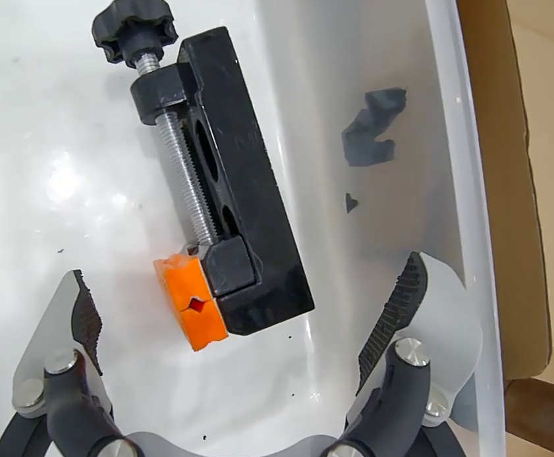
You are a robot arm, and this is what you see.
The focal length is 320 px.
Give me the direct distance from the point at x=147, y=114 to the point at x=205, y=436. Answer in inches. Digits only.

6.4

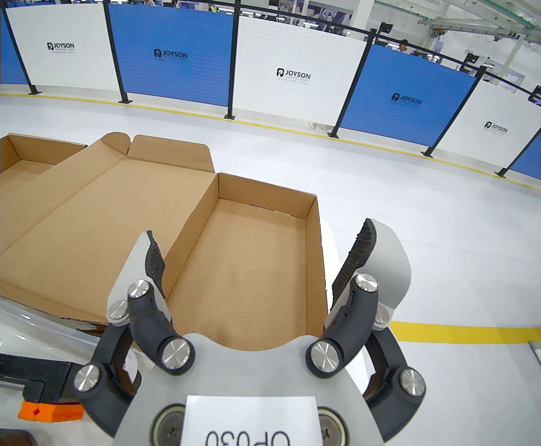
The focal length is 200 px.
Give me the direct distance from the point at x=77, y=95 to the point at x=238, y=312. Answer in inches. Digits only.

130.4

